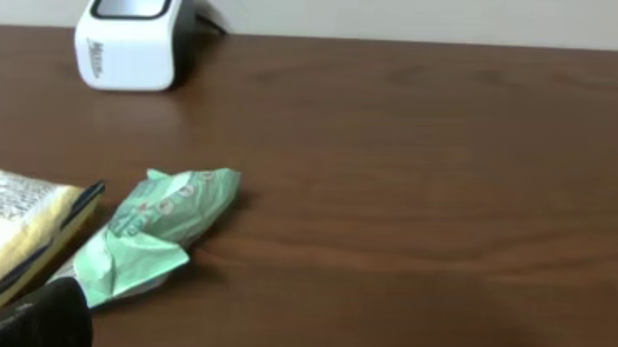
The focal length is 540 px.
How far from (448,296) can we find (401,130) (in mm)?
168

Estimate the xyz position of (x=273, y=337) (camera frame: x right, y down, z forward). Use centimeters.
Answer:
(-1.7, 8.3, 28.6)

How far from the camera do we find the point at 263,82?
0.508m

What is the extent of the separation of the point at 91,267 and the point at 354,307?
0.450ft

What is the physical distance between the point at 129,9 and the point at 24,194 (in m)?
0.229

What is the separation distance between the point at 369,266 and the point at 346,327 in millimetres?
45

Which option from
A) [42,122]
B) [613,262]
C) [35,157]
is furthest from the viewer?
[42,122]

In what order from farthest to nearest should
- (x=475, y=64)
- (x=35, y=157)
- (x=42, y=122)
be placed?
(x=475, y=64), (x=42, y=122), (x=35, y=157)

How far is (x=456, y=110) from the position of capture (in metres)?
0.459

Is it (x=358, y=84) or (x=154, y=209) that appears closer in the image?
(x=154, y=209)

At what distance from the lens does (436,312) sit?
0.293 metres

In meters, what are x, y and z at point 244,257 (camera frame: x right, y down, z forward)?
(-0.037, 0.049, 0.332)

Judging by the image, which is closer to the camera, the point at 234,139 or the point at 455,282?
the point at 455,282

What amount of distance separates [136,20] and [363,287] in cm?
31.6

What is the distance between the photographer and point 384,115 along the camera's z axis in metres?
0.455

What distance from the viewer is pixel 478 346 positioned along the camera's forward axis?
0.275 m

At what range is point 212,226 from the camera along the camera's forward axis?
0.354 metres

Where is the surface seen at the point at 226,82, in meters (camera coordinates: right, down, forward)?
(-0.076, -0.086, 0.510)

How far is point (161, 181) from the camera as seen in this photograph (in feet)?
1.139

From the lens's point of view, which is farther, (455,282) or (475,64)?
(475,64)

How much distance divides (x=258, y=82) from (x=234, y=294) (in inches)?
9.82

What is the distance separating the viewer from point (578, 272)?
0.309 metres

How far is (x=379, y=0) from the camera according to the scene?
1.816ft
